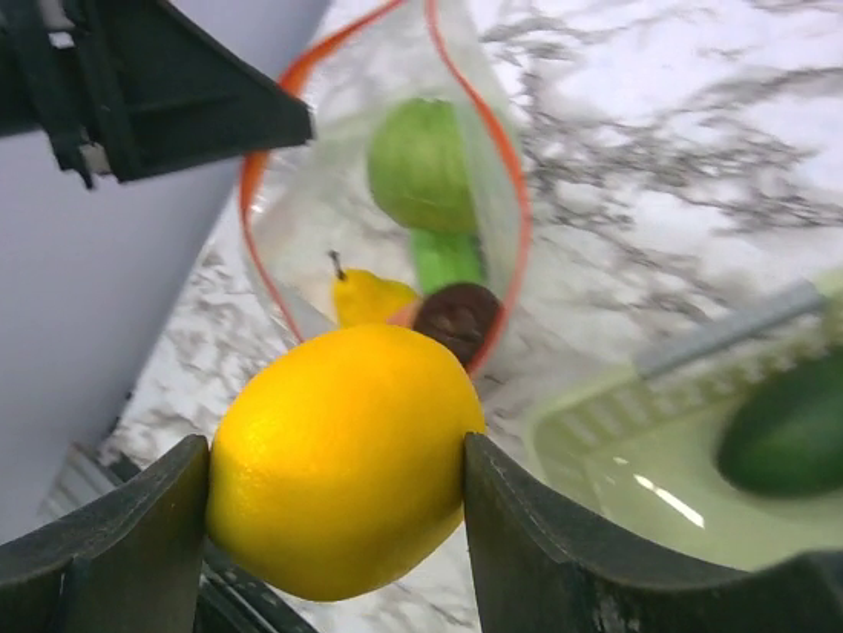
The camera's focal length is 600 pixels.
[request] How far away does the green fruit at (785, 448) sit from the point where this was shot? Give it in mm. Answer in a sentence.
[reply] The camera sees the green fruit at (785, 448) at a depth of 266 millimeters.
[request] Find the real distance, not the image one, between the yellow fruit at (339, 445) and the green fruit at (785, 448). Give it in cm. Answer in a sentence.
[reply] A straight line from the yellow fruit at (339, 445) to the green fruit at (785, 448) would be 24.0 centimeters long.
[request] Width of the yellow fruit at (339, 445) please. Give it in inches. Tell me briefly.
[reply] Measured across, the yellow fruit at (339, 445) comes to 2.2 inches.
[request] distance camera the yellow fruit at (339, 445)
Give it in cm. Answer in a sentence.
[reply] In camera coordinates, the yellow fruit at (339, 445) has a depth of 12.4 centimeters.
